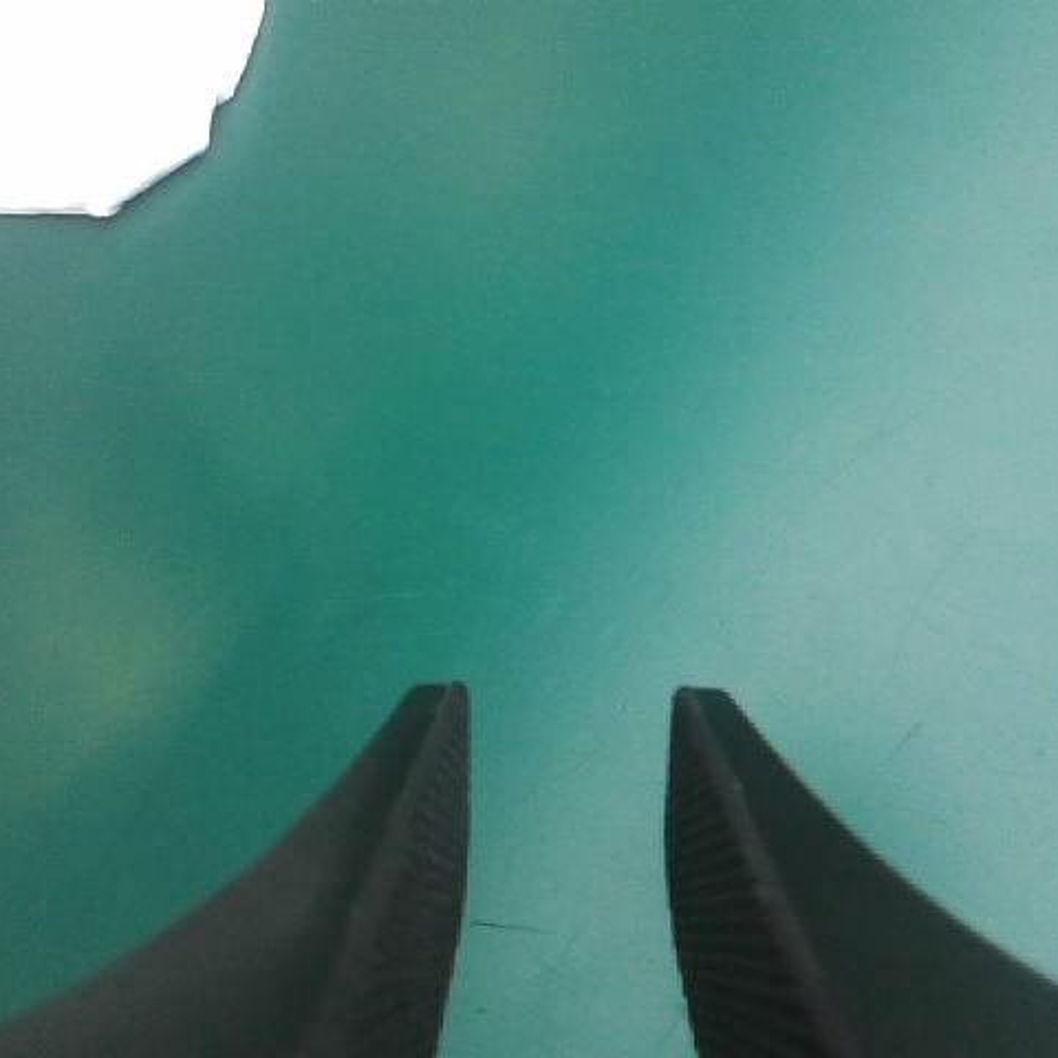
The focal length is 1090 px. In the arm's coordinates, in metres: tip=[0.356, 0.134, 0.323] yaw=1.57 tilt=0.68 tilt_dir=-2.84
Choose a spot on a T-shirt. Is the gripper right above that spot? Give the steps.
T-shirt: pixel (31, 91)
Spot straight below the gripper: (730, 789)
Gap right in the picture ≈ -0.281 m
Gap up in the picture ≈ 0.277 m
Picture right, in the arm's axes = (cos(yaw), sin(yaw)) = (cos(1.57), sin(1.57)) = (0.001, 1.000)
Picture up, in the arm's axes = (-sin(yaw), cos(yaw)) = (-1.000, 0.001)
Move = gap right × picture right + gap up × picture up = -0.281 × (0.001, 1.000) + 0.277 × (-1.000, 0.001) = (-0.277, -0.281) m
Goal = tip + move = (0.356, 0.134) + (-0.277, -0.281) = (0.079, -0.147) m
Distance to move = √((-0.277)² + (-0.281)²) = 0.395 m
Lined up (within 0.02 m)? 0.395 ≥ 0.02, so no
